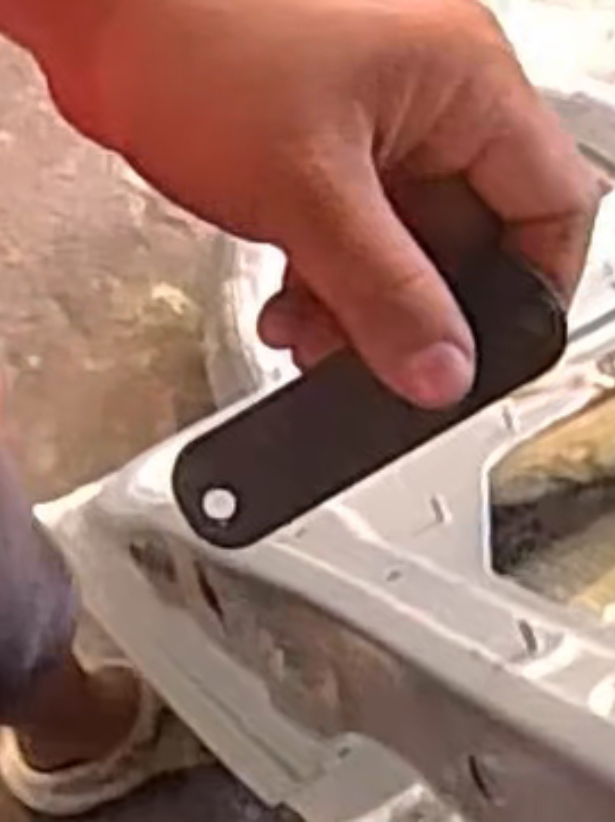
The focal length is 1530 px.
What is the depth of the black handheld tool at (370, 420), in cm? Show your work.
Opposite edges: (184, 519), (555, 297)
Physical size across the view ≈ 10.8 cm
Size in the image = √((555 − 184)² + (519 − 297)²) = 432 px
Depth = focal length × physical size / size in the image = 1530 × 10.8 / 432 = 38.2 cm
